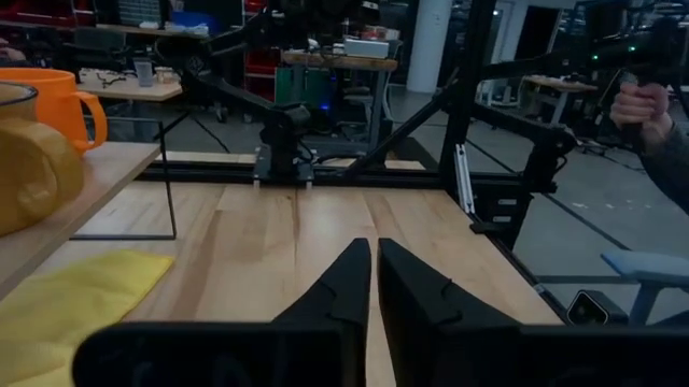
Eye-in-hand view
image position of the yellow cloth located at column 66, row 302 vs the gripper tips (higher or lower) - Lower.
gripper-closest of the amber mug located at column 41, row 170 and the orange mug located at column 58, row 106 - The amber mug.
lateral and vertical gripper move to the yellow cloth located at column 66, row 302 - Left by 0.313 metres; down by 0.178 metres.
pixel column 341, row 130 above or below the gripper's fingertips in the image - Above.
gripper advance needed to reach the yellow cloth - 0.213 metres.
